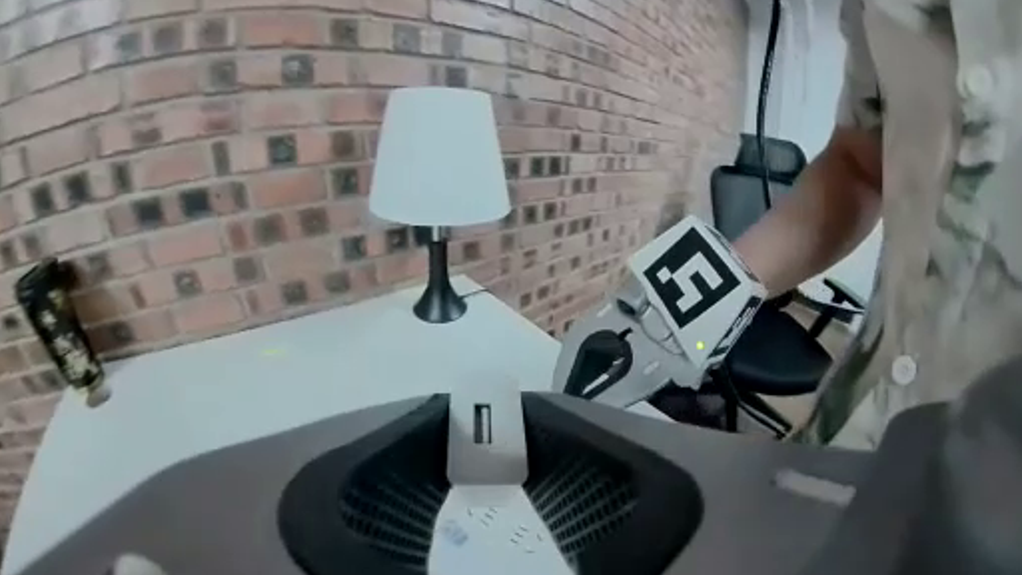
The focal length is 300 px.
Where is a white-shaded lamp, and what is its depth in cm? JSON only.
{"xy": [442, 156], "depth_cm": 36.5}
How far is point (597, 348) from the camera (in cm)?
25.5
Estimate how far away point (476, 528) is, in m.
0.189
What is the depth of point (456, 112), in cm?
36.5
